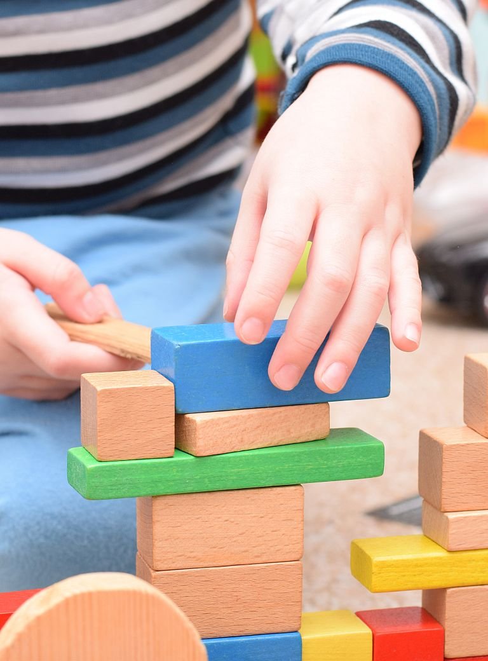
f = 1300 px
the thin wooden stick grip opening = 0.5in
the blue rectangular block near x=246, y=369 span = 3.2in
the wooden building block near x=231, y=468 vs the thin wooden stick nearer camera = the wooden building block
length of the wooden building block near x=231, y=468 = 4.2in
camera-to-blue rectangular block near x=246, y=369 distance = 17.8in
